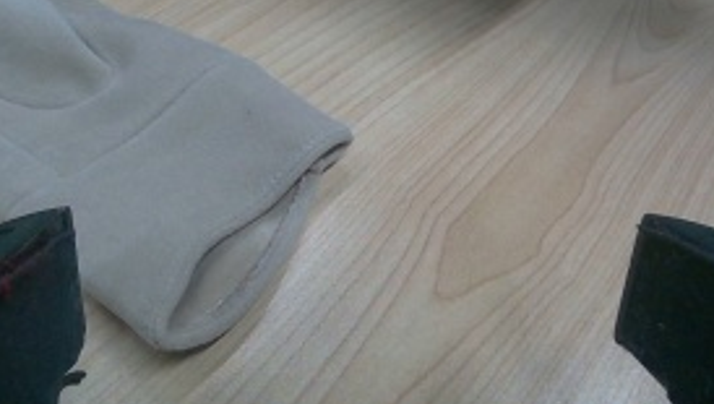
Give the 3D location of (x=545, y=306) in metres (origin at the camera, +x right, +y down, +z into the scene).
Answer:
(0.047, 0.026, 0.147)

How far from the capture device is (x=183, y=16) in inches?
8.42

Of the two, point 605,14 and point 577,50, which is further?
point 605,14

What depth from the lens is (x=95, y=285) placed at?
0.126m

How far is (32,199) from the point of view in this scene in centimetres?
13.7

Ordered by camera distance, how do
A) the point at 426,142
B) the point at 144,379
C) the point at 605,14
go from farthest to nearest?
the point at 605,14 → the point at 426,142 → the point at 144,379

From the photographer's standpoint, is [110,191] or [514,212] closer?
[110,191]

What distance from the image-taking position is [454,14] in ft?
0.792

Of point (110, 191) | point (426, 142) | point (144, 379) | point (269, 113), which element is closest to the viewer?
point (144, 379)

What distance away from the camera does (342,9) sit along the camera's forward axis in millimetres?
233

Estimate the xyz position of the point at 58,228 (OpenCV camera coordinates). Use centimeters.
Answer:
(-4.2, 0.4, 7.6)

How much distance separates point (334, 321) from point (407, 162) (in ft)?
0.201

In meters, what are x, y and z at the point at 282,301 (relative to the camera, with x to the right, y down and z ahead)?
(-0.018, 0.024, 0.136)

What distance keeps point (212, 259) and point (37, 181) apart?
53mm

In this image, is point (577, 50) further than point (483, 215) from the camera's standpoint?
Yes

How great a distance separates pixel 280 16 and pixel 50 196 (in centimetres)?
12.1

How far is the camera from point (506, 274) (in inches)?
5.97

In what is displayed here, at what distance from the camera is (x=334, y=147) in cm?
16.3

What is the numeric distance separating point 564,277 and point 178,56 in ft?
0.427

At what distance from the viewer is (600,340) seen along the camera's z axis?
0.142 meters

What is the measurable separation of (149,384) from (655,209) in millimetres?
150

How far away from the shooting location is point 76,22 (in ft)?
0.612

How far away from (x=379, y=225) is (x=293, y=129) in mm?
37
